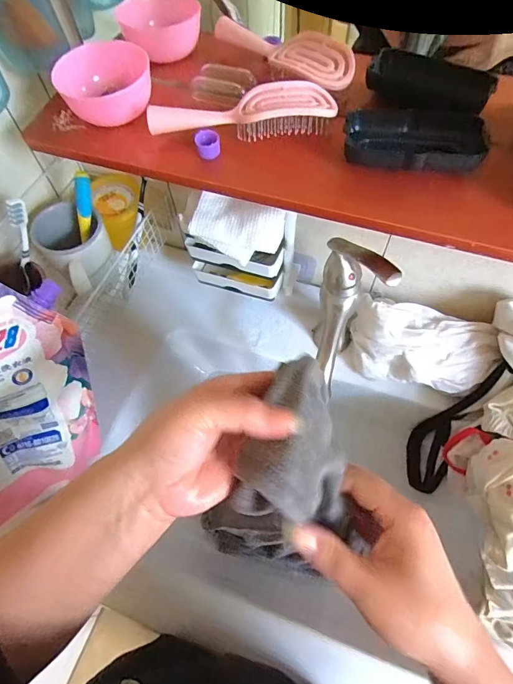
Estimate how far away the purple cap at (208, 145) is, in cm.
34.9
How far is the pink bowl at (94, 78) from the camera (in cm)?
37.5
